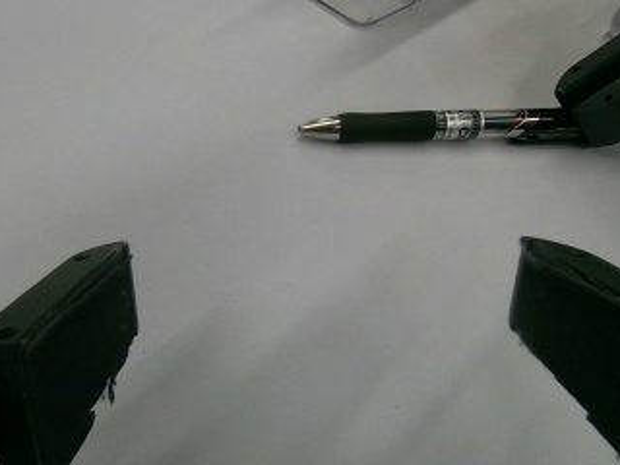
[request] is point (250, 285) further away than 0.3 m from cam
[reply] Nope.
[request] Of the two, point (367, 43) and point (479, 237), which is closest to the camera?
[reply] Point (479, 237).
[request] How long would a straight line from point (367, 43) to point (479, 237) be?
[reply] 0.118 m.
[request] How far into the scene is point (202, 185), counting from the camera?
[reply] 0.154 m.
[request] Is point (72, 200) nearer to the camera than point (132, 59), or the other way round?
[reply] Point (72, 200).
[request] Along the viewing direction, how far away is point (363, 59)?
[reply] 0.207 m.
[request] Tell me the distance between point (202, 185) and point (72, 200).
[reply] 0.046 m.
